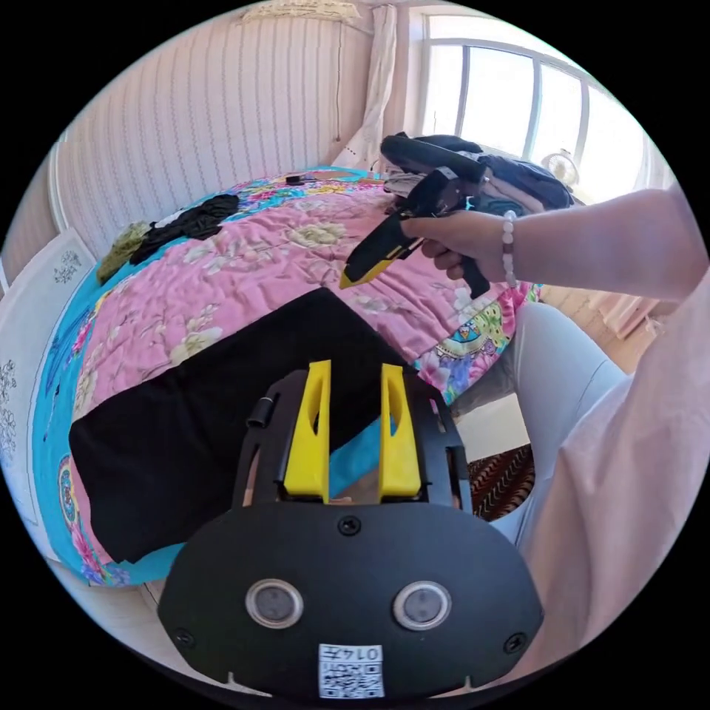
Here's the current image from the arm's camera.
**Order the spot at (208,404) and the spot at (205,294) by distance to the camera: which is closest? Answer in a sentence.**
Pretty sure it's the spot at (208,404).

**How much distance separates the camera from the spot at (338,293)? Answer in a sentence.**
It's about 0.413 m away.

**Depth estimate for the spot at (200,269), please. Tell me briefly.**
Approximately 0.488 m.

